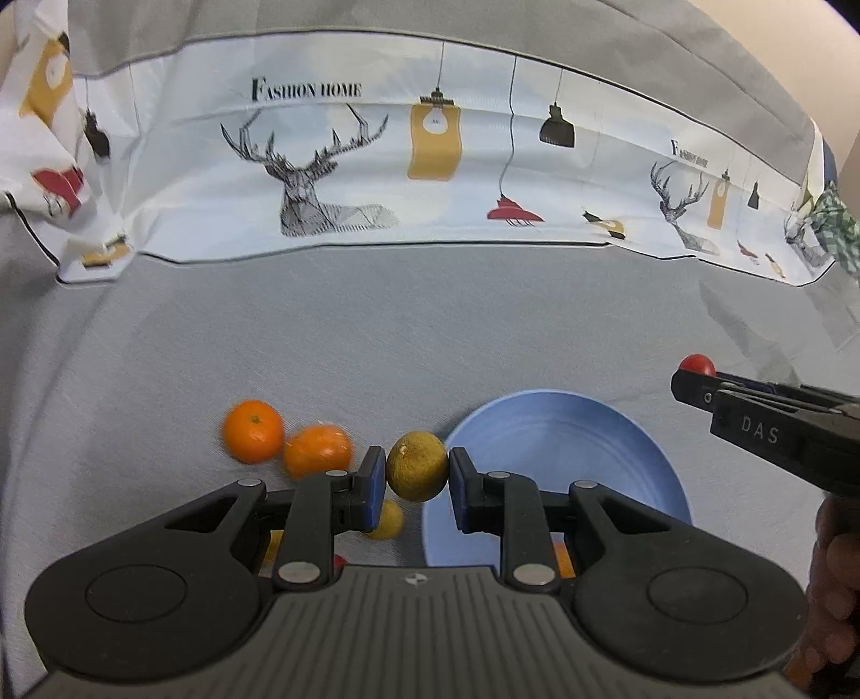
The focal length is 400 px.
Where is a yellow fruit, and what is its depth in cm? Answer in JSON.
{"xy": [416, 469], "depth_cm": 13.9}
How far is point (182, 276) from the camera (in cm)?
31.1
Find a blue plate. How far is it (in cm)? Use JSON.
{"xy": [557, 437], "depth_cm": 27.8}
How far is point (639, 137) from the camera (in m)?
0.483
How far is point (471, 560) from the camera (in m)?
0.215
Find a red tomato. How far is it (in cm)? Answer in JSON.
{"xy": [697, 362], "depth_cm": 19.9}
